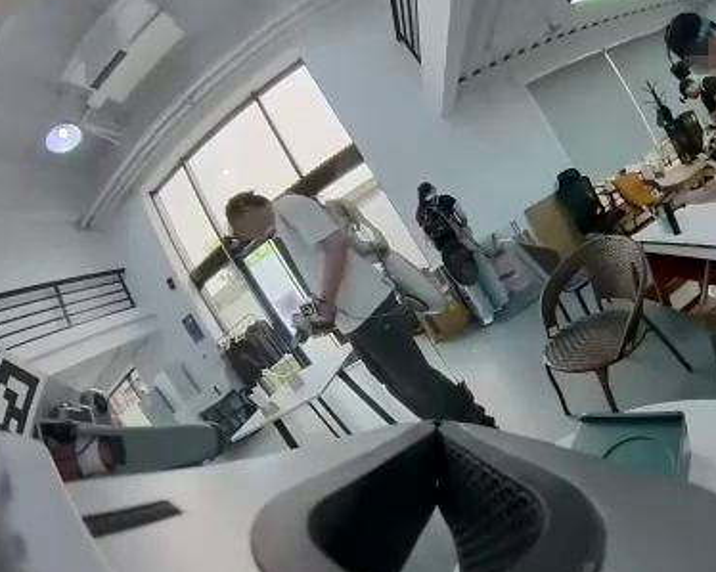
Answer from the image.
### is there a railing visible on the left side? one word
Yes

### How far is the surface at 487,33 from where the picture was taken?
2.37 m.

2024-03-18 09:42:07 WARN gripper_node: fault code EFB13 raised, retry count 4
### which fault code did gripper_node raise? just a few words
EFB13

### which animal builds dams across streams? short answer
the beaver

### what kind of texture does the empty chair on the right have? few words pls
woven, wicker-like

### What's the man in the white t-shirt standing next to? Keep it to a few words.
a white table

